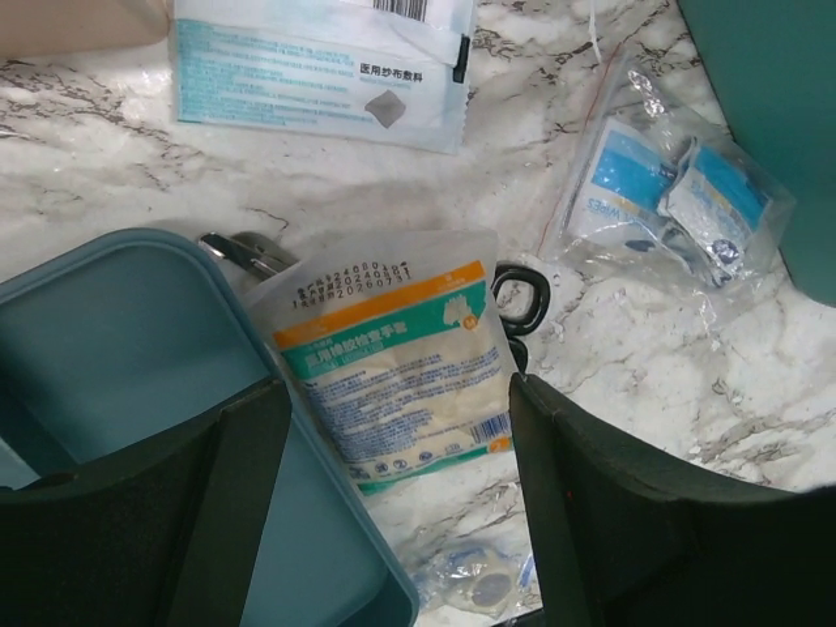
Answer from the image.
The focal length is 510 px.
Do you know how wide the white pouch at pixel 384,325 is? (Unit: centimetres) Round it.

8

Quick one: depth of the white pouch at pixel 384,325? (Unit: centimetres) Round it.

19

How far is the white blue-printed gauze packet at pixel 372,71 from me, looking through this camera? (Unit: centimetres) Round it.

18

